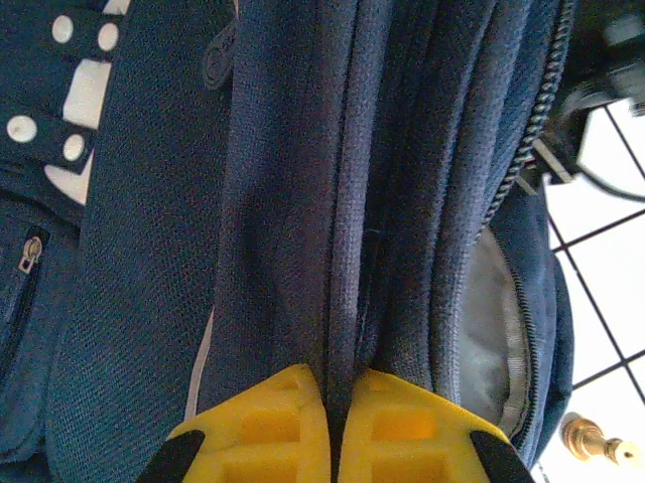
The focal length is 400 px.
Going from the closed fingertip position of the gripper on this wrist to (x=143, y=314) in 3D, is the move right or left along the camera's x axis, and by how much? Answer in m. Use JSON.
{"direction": "left", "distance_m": 0.077}

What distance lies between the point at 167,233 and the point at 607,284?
0.34m

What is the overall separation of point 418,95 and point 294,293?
52 millimetres

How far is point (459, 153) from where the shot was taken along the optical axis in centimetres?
7.3

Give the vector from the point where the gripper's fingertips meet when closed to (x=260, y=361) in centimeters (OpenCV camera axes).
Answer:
(-1.9, 0.1, 2.6)

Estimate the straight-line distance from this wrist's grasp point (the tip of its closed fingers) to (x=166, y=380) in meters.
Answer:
0.10

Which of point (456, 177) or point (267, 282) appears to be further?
point (267, 282)

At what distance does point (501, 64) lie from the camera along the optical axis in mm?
71

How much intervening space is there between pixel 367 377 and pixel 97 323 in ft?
0.46

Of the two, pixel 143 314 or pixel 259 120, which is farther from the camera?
pixel 143 314

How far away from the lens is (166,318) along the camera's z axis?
164mm

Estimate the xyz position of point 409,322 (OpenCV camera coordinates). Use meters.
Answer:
(0.018, 0.016, 0.080)

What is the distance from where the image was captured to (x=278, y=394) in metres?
0.08

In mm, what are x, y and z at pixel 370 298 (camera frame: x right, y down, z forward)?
(11, 12, 86)

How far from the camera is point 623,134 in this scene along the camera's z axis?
350mm

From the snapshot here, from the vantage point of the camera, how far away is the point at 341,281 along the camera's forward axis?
0.235ft

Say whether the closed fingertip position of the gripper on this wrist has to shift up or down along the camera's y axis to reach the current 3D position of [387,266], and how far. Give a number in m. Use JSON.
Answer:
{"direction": "up", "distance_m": 0.030}

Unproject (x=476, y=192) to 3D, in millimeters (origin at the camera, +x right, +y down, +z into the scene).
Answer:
(29, -10, 74)

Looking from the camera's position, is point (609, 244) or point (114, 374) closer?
point (114, 374)

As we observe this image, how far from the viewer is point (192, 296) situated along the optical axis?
0.16 metres

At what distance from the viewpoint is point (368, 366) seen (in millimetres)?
88

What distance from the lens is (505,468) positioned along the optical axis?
5.5 centimetres

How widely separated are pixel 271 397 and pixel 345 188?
0.136 feet

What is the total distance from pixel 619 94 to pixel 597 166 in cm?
27.2

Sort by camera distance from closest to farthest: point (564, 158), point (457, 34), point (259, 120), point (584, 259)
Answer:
point (457, 34)
point (259, 120)
point (564, 158)
point (584, 259)

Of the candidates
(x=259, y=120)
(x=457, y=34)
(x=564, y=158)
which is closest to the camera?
(x=457, y=34)

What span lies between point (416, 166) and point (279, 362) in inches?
2.66
